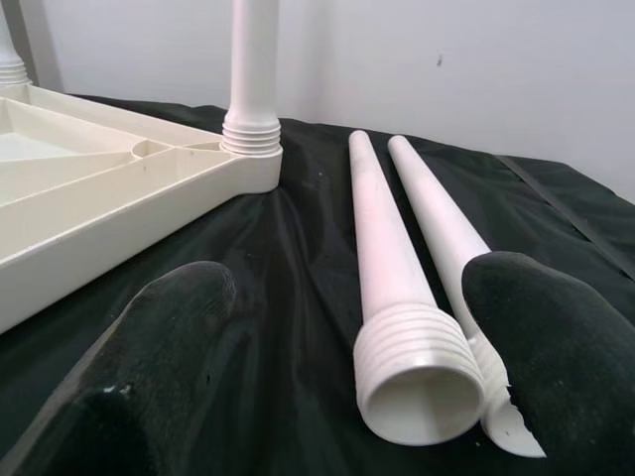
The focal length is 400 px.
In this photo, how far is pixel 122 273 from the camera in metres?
0.19

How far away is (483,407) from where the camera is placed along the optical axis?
0.12 metres

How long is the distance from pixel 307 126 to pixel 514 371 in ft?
1.48

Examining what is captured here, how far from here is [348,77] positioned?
0.49m

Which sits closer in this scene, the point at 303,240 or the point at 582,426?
the point at 582,426

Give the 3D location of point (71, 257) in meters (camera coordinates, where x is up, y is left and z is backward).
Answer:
(-0.009, 0.104, -0.171)

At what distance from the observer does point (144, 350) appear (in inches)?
2.43

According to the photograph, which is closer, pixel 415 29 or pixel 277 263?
pixel 277 263

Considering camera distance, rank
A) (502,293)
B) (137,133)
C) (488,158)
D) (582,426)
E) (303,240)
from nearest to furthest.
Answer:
(582,426), (502,293), (303,240), (137,133), (488,158)

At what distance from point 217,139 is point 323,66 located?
0.23 meters

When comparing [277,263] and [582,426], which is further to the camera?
[277,263]

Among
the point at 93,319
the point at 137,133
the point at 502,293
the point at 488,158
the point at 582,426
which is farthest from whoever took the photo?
the point at 488,158

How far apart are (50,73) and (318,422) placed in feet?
1.91

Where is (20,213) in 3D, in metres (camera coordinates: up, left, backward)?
(0.011, 0.149, -0.202)

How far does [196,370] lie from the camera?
72 mm

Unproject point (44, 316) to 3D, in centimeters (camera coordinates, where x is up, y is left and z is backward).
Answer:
(-3.3, 10.9, -16.1)

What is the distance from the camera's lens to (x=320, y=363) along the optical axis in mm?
157

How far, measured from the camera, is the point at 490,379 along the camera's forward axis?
12.0cm

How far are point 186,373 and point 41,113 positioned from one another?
399 millimetres

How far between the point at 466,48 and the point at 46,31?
50.9 centimetres

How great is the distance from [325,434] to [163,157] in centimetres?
23.0

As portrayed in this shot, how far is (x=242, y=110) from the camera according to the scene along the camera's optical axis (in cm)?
28.7

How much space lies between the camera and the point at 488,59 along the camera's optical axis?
0.47 meters
